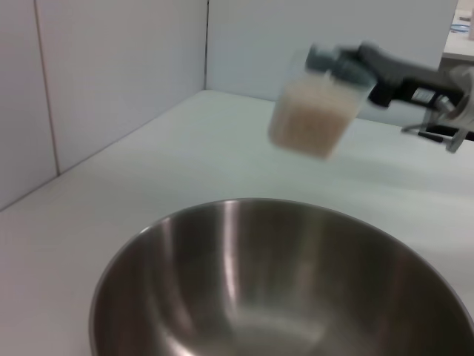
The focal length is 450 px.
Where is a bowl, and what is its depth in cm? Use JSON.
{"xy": [281, 297], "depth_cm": 37.4}
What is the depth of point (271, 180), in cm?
57.6
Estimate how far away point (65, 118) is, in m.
0.534
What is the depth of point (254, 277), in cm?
37.5
